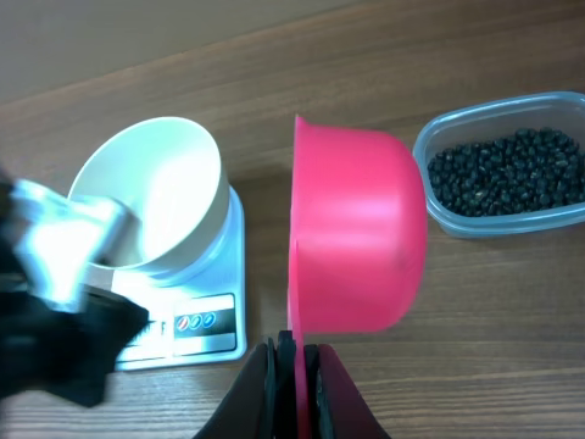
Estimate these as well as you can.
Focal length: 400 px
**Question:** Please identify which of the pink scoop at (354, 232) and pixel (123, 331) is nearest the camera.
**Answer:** the pink scoop at (354, 232)

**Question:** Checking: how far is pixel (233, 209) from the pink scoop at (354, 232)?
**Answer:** 32.5cm

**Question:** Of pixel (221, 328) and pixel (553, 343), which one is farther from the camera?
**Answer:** pixel (221, 328)

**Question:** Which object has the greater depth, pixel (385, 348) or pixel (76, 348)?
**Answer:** pixel (385, 348)

